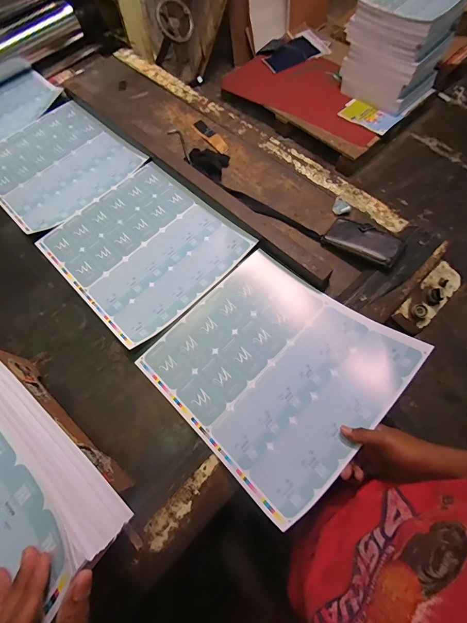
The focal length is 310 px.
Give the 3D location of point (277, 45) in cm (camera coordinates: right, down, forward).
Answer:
(29.7, -179.3, 209.9)

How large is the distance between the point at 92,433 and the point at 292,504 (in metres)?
0.361

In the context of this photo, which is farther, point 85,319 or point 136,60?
point 136,60

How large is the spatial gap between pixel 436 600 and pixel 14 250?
0.917 meters

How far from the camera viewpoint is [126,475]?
53.6cm

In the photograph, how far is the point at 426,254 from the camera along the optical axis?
0.654m

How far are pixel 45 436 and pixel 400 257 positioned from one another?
26.71 inches

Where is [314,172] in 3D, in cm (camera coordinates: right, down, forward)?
(20.4, -34.8, 78.0)

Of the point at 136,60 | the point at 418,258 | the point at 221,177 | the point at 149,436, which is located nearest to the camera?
the point at 149,436

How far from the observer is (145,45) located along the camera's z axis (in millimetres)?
1080

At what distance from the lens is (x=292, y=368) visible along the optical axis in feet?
1.848

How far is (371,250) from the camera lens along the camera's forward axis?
25.41 inches

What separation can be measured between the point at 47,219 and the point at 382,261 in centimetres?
78.5

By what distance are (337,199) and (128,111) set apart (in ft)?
2.211

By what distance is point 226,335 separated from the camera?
62.2 centimetres

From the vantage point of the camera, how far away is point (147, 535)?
48.5 cm

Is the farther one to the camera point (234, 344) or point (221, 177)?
point (221, 177)

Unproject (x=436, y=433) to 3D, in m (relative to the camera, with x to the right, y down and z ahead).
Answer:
(0.807, 0.484, 1.235)

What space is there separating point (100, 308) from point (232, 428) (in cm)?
37.4

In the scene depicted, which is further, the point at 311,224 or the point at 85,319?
the point at 311,224

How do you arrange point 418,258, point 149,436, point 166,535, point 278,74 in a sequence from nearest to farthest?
1. point 166,535
2. point 149,436
3. point 418,258
4. point 278,74

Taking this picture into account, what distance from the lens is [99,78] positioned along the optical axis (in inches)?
40.16

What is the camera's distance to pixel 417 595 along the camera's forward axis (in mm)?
275
